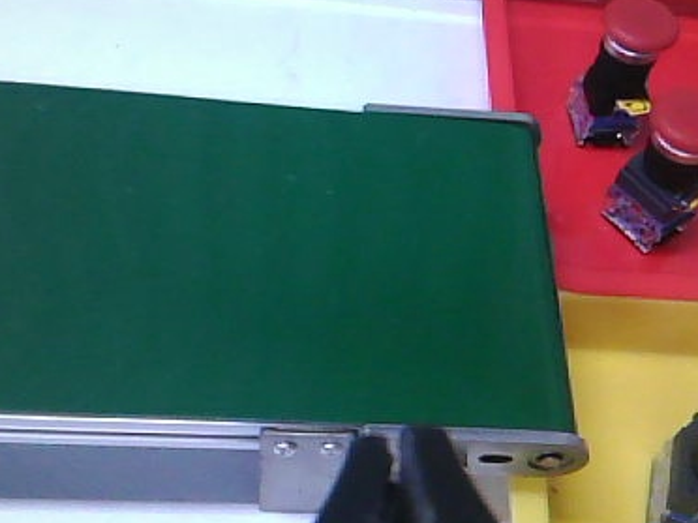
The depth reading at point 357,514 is 91 millimeters.
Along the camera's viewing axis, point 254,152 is 377 millimeters out.
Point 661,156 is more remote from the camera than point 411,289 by 62 millimeters.
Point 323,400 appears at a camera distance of 316 millimeters.
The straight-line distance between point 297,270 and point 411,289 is 43 millimeters.
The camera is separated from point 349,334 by 332 millimeters.
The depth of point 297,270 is 346 millimeters.
